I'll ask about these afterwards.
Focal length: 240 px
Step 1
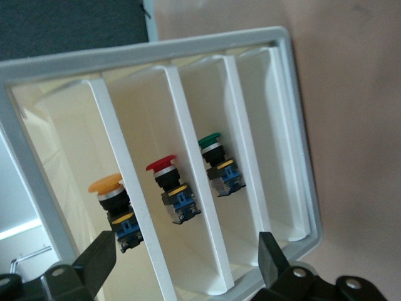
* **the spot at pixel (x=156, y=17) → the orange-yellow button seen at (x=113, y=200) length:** 493 mm
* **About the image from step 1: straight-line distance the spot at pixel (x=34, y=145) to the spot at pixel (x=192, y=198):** 162 mm
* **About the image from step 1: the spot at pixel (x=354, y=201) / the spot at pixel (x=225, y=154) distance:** 158 mm
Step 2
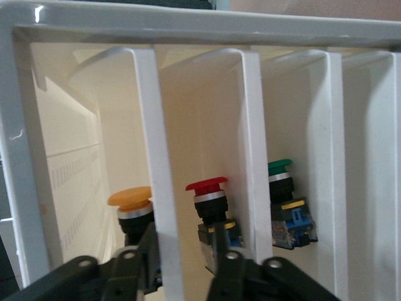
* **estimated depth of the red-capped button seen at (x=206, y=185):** 211 mm
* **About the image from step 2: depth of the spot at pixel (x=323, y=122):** 184 mm
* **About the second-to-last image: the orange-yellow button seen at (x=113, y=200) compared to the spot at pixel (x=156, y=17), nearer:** The orange-yellow button seen at (x=113, y=200)
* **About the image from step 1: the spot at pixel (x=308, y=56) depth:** 271 mm
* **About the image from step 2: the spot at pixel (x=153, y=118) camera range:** 133 mm
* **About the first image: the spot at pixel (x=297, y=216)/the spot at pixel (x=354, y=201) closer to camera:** The spot at pixel (x=354, y=201)
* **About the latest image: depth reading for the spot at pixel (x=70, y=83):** 199 mm
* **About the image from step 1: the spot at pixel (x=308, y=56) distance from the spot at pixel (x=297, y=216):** 203 mm
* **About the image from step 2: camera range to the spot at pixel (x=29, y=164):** 116 mm
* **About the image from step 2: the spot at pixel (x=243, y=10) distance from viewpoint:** 468 mm
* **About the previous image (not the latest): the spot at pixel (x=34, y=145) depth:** 199 mm
